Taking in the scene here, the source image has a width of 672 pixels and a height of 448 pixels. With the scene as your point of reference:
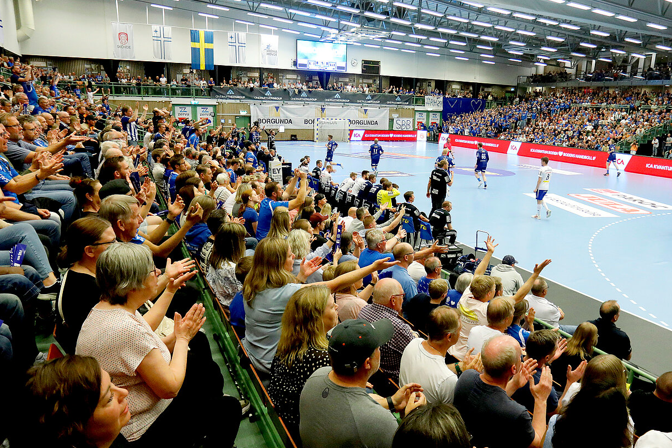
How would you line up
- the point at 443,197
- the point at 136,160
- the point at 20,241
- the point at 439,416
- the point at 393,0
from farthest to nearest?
the point at 393,0, the point at 443,197, the point at 136,160, the point at 20,241, the point at 439,416

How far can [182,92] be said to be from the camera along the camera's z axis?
1231 inches

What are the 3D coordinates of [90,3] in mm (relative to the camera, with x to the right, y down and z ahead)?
(-14968, -13571, 29232)

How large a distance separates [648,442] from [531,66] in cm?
5260

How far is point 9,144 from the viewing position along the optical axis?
19.4ft

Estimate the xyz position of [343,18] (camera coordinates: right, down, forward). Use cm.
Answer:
(62, -1413, 3112)

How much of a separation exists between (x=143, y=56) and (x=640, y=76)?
36.9 m

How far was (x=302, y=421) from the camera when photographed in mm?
2047

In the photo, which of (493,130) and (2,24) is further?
(493,130)

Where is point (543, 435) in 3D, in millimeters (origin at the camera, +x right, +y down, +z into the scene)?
(1179, 1195, 2413)

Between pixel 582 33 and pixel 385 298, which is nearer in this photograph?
pixel 385 298

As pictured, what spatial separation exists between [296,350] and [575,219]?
12.2 metres

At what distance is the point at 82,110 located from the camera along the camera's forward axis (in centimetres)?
1372

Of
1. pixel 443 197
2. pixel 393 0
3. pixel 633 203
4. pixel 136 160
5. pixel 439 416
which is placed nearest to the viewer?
pixel 439 416

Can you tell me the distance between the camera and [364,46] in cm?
4016

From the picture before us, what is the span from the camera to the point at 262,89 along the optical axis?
1334 inches

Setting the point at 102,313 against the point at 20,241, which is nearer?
the point at 102,313

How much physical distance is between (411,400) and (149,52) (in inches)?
1319

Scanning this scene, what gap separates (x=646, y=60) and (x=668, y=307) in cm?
3824

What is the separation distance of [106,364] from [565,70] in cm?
5069

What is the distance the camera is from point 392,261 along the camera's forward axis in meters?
3.85

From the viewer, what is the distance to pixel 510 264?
555 centimetres

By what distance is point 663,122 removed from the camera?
28.0 meters
